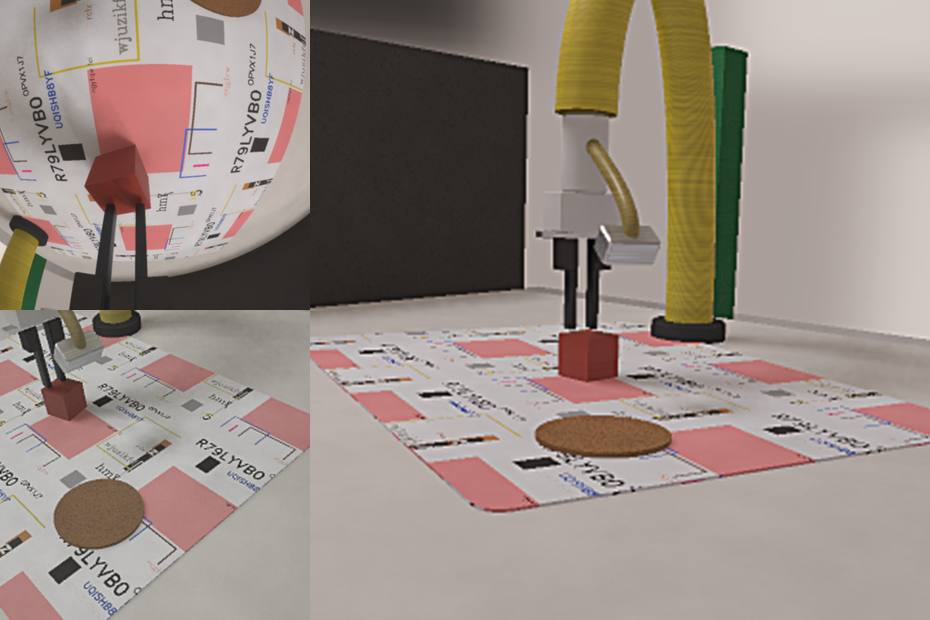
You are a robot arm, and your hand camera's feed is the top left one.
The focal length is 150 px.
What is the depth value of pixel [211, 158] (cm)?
14.8

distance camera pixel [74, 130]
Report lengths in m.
0.117

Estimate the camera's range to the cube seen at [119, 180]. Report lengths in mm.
99

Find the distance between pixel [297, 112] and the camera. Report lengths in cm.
12.6

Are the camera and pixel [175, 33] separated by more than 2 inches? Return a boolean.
True

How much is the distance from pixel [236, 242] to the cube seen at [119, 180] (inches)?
14.7

